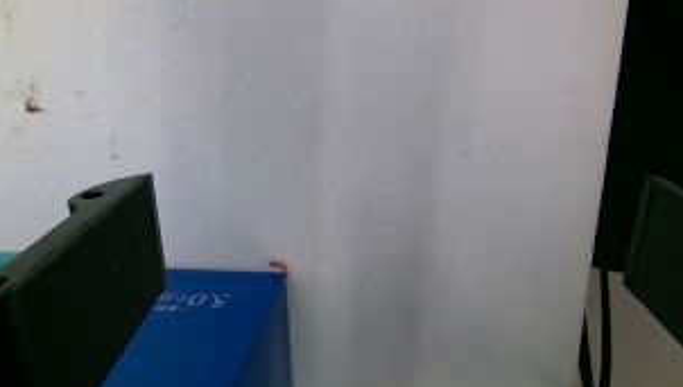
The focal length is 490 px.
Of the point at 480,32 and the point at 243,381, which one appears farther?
the point at 480,32

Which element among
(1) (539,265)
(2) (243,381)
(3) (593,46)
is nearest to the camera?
(2) (243,381)

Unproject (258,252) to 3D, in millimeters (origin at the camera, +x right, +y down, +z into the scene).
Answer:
(-40, 28, 239)

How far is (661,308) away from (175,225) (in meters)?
0.204

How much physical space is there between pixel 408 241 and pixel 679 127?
0.187 m

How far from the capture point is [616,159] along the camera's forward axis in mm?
301

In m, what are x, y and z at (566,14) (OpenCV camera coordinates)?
(0.091, -0.072, 0.194)

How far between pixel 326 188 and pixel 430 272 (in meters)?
0.064

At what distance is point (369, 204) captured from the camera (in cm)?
22.7

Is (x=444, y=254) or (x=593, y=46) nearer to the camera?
(x=593, y=46)

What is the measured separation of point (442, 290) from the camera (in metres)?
0.237

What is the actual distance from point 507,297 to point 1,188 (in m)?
0.252

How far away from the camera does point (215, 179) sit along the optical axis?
0.230 metres

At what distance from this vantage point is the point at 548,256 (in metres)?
0.226

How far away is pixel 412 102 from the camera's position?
21.0cm

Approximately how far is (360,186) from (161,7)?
11.5cm

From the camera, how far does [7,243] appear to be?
0.251 metres

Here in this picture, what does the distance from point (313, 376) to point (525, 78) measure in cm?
18.0

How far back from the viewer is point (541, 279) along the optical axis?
230 mm

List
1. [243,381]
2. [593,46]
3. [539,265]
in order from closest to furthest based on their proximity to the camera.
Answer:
[243,381] → [593,46] → [539,265]

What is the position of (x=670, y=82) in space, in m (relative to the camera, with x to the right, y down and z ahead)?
(0.191, -0.064, 0.277)

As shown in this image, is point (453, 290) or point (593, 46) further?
point (453, 290)

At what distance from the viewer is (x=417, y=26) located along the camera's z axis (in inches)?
7.89
